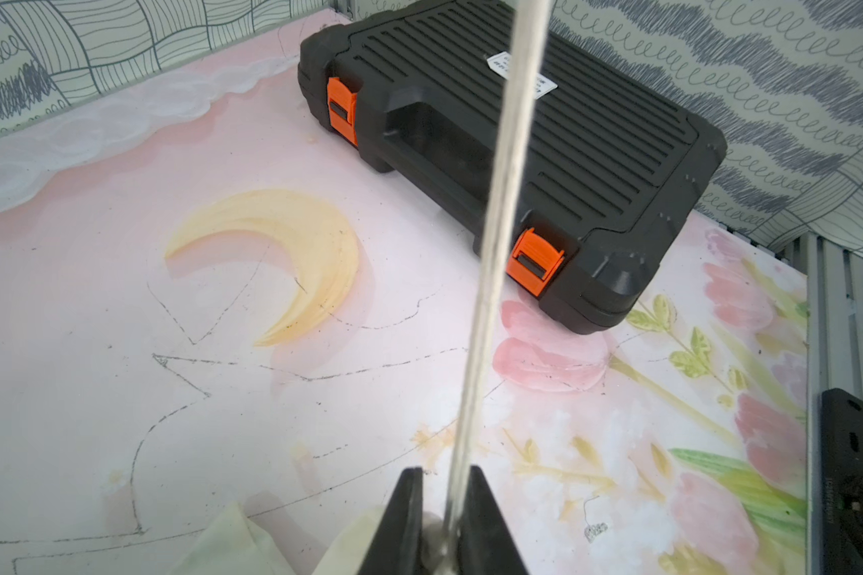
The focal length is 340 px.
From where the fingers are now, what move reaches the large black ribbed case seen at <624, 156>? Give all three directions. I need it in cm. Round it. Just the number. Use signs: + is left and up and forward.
[-16, +5, +26]
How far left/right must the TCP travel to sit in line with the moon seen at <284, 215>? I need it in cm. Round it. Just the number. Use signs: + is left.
+14
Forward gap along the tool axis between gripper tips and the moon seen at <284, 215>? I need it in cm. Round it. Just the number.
24
